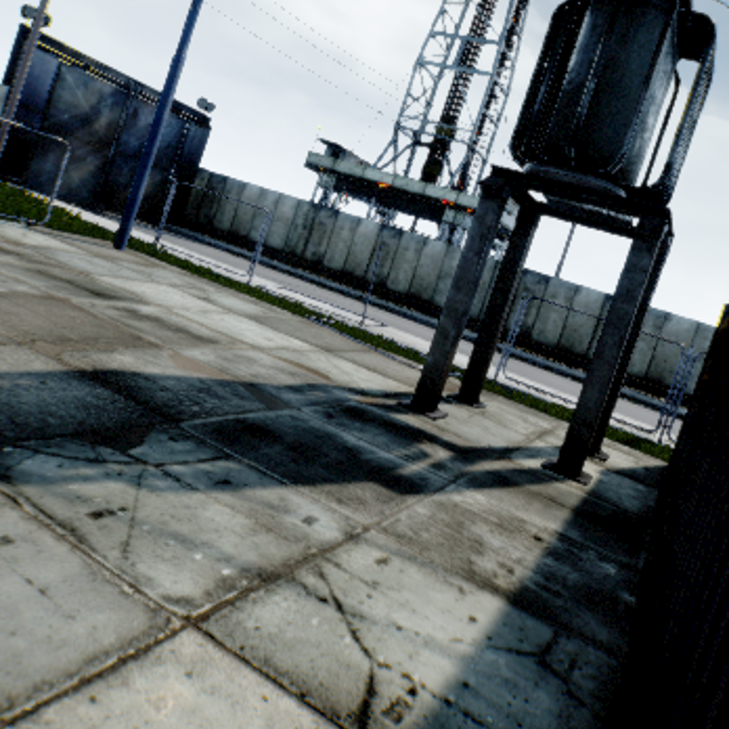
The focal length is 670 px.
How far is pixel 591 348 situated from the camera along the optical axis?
1092 inches

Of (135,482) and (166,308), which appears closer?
(135,482)

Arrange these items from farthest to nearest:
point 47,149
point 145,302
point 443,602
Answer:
point 47,149 > point 145,302 > point 443,602

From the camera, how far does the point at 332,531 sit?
4.87 meters

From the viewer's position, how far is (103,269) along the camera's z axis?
42.9ft

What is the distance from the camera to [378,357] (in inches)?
530

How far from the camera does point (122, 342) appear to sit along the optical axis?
806 cm

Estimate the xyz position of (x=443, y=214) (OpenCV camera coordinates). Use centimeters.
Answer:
(501, -959, 4137)

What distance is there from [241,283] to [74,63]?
16185mm

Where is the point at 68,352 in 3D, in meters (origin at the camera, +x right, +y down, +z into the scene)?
(-2.99, -0.16, 6.95)

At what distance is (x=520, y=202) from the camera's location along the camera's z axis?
10518 mm

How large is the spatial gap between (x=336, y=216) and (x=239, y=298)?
18605mm

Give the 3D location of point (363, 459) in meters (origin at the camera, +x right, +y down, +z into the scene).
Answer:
(0.00, 0.89, 6.67)

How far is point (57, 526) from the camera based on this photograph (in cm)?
380

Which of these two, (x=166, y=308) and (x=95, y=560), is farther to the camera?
(x=166, y=308)

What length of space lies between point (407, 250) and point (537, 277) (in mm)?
6300

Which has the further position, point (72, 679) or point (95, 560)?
point (95, 560)

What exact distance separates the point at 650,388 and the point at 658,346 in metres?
1.71

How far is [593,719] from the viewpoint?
3678mm

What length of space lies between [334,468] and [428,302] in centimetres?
2522

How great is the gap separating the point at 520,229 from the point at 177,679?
950 centimetres

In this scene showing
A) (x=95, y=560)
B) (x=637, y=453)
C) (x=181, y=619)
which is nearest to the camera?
(x=181, y=619)

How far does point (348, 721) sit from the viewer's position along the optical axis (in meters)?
3.07
